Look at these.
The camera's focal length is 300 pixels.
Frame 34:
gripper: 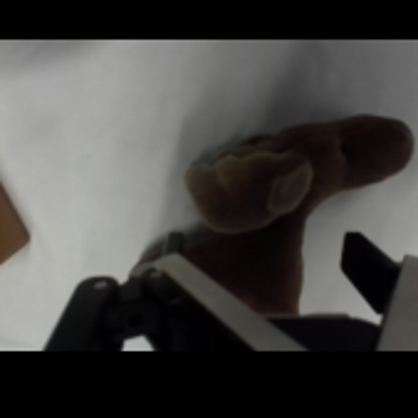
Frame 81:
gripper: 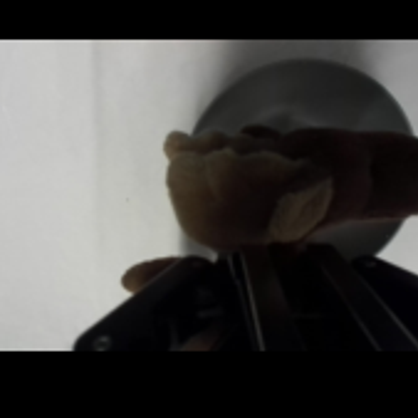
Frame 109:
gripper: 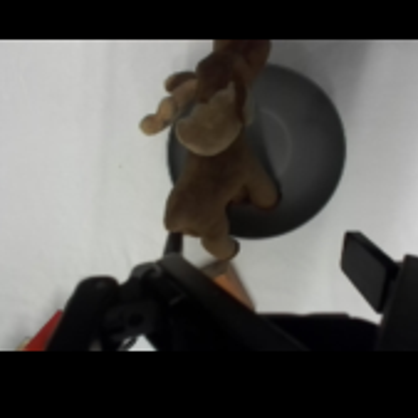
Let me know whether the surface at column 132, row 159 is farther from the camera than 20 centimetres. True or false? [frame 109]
true
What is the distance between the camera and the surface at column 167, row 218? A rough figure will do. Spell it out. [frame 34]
twenty centimetres
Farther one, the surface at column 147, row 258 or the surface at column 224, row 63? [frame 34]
the surface at column 147, row 258
